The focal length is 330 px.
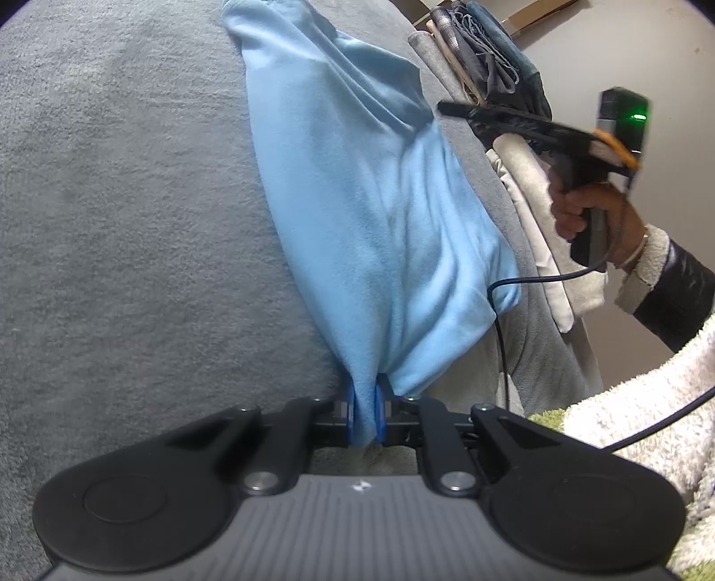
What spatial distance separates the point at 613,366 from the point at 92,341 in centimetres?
226.2

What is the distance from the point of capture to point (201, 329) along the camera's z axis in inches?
4.32

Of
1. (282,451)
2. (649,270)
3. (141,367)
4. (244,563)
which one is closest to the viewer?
(244,563)

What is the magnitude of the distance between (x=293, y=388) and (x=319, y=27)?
24.6cm

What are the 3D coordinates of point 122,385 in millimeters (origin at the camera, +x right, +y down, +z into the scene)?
(-75, 24, 83)

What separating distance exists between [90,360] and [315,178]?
124 millimetres

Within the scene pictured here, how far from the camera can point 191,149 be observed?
0.121m

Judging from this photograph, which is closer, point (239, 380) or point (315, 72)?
point (239, 380)

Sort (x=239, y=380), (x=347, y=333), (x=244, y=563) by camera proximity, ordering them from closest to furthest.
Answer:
(x=244, y=563) → (x=239, y=380) → (x=347, y=333)

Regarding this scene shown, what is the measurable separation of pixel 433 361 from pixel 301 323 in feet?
0.267

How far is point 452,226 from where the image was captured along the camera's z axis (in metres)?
0.242

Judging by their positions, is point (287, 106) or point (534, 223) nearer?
point (287, 106)

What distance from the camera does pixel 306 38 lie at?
0.167m

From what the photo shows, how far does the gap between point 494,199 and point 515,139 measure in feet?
0.486

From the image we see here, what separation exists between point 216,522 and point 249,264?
0.344ft

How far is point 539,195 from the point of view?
1.347ft

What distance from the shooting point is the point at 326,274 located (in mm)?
148

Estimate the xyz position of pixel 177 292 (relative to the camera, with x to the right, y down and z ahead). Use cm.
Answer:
(-6.5, -0.5, 10.5)

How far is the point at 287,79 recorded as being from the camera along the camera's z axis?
0.487ft

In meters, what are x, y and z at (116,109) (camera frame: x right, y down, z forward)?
(-0.104, -0.084, 0.094)

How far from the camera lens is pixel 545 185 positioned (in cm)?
40.4

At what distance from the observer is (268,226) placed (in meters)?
0.144

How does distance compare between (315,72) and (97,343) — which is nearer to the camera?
(97,343)
